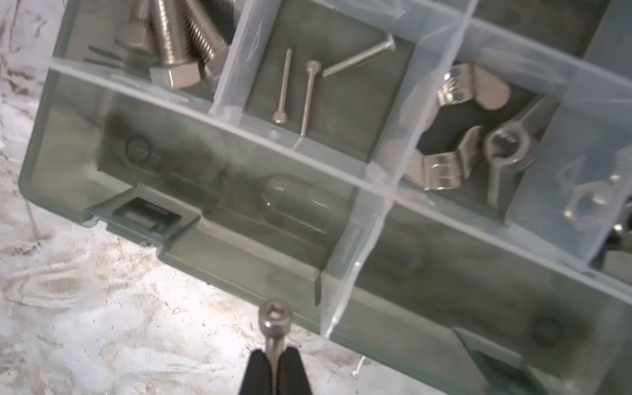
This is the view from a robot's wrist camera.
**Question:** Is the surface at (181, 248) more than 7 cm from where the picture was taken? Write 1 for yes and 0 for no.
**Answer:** 1

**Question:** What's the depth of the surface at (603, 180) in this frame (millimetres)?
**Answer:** Around 147 mm

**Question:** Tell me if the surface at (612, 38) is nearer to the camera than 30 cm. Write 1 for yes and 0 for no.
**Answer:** 1

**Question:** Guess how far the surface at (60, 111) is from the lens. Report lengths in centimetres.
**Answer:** Around 14.6 cm

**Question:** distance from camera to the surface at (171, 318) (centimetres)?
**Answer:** Around 21.0 cm

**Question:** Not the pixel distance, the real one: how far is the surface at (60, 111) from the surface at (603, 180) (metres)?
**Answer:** Around 0.225 m

